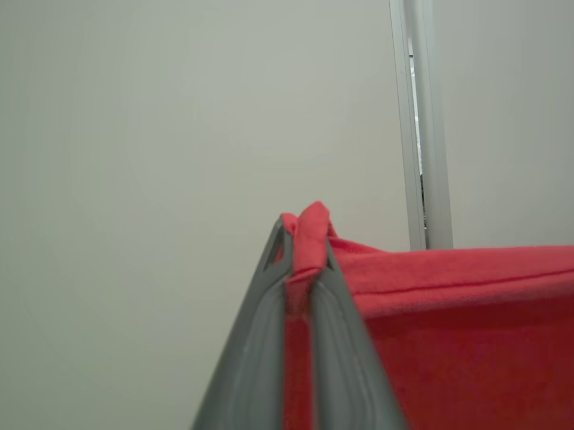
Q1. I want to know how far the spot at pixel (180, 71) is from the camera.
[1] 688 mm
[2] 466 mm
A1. 2

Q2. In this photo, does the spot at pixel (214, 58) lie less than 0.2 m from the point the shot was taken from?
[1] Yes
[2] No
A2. 2

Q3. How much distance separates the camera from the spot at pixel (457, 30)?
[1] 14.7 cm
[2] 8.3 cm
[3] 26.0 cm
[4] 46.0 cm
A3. 4

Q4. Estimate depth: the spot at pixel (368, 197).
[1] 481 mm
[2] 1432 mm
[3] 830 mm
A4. 1

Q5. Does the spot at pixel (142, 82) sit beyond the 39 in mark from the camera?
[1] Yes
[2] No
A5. 2

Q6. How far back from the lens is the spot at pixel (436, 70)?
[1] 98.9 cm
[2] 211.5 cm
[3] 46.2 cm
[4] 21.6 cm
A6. 3

